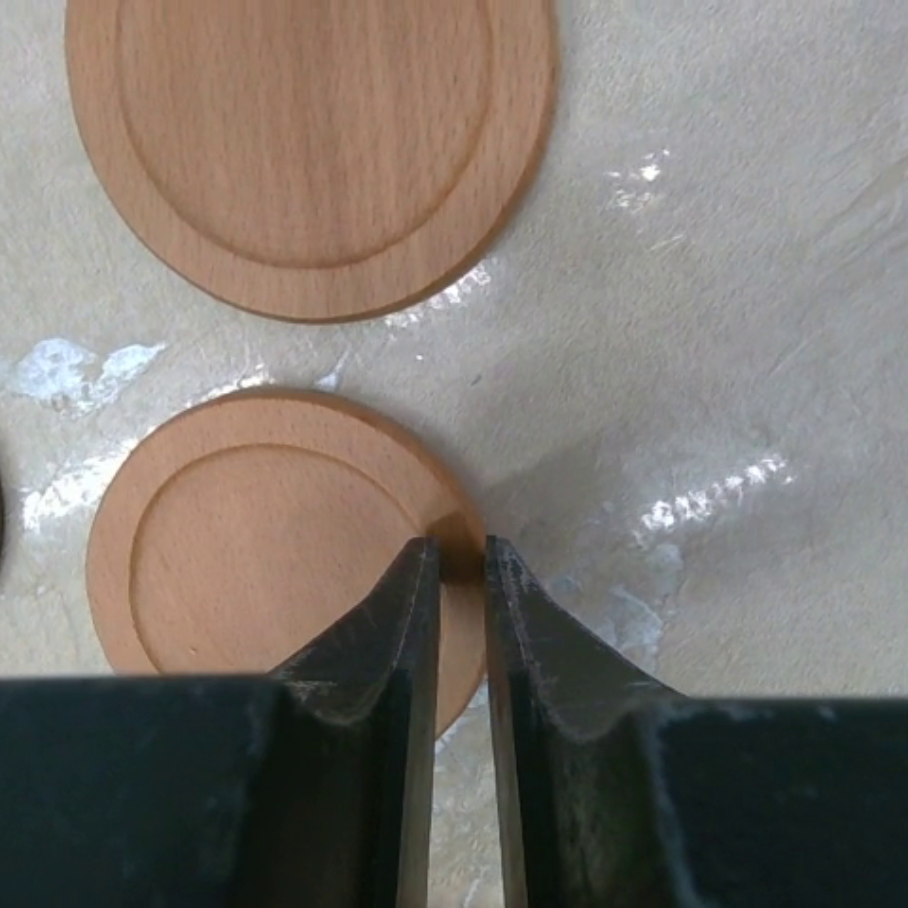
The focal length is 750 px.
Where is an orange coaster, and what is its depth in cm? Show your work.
Pixel: (318, 159)
Edges: (91, 160), (538, 160)
Size in pixels = 538 - 91 = 447 px
Real size ≈ 8.4 cm
Depth = focal length * real size / size in pixels = 750 * 8.4 / 447 = 14.1 cm
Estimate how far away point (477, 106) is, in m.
0.131
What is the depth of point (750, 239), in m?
0.137
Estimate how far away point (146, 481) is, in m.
0.155
